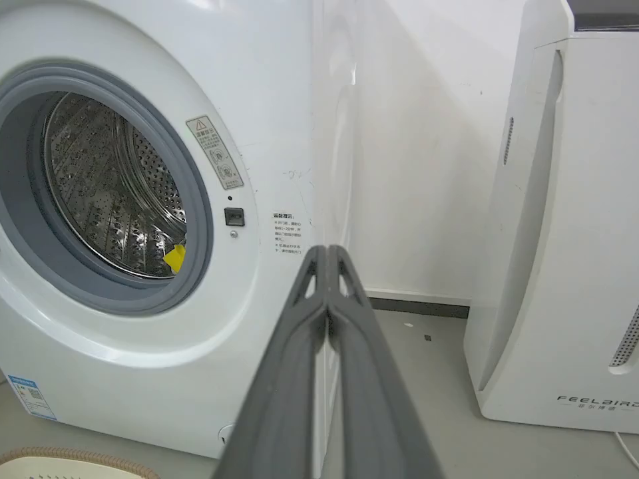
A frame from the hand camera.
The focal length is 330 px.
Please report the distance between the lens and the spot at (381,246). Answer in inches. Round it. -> approx. 36 inches
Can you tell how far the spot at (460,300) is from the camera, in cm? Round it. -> approx. 93 centimeters
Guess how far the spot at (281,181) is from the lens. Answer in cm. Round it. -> approx. 33 centimeters
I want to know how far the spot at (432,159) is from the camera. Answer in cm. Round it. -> approx. 79 centimeters
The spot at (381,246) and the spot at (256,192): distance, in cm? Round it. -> approx. 62 centimeters
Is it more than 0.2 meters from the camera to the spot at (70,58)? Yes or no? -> yes
